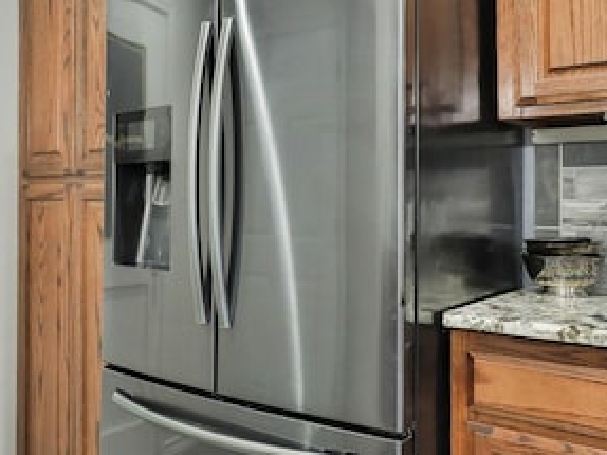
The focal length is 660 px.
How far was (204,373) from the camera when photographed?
155 cm

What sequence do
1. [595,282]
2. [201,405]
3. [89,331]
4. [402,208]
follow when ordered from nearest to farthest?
[402,208] < [201,405] < [595,282] < [89,331]

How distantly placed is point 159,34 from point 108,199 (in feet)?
1.62

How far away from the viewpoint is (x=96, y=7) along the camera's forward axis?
218 centimetres

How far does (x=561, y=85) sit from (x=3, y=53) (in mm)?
1978

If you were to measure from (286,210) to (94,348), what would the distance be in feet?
3.70

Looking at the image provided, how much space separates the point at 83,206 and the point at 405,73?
136 cm

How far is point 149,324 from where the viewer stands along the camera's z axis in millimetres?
1672

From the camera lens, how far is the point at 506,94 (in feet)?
5.55

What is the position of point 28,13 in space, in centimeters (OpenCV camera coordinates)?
(-107, -83, 243)

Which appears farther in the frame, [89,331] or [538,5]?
[89,331]

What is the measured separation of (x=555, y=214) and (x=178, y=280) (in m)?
1.09

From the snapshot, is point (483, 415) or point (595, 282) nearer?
point (483, 415)

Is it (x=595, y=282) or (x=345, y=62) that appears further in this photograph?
(x=595, y=282)

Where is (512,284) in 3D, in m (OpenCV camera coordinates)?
(0.56, 0.16, 1.89)

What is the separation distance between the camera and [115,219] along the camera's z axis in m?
1.80

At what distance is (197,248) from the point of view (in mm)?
1522

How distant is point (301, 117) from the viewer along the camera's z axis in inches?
55.3

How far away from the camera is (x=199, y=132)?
1527mm

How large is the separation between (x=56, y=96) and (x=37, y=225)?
492mm

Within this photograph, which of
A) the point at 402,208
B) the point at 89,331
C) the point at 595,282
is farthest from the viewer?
the point at 89,331

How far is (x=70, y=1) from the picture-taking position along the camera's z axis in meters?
2.27

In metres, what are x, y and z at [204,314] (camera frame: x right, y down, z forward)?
(-0.24, 0.20, 1.52)
